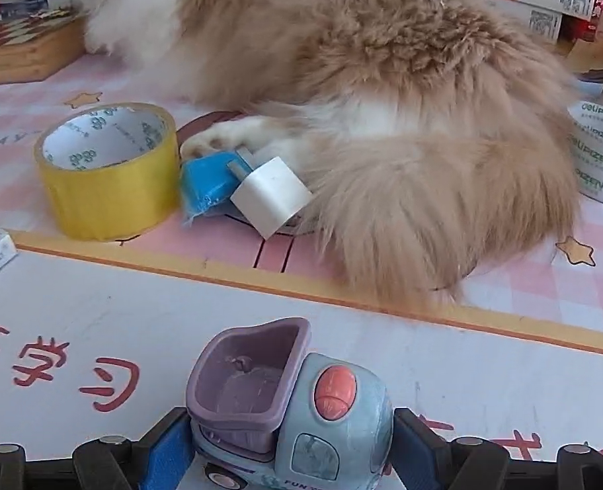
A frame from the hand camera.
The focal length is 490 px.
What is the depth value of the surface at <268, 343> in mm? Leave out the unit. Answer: 128
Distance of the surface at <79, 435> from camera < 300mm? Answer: yes
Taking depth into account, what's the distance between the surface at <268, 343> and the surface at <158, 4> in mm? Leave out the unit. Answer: 375
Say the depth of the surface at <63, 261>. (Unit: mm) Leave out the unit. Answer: 232
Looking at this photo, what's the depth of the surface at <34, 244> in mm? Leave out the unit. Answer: 242
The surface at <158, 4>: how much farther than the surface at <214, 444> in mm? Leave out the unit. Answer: 275
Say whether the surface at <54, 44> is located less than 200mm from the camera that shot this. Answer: no
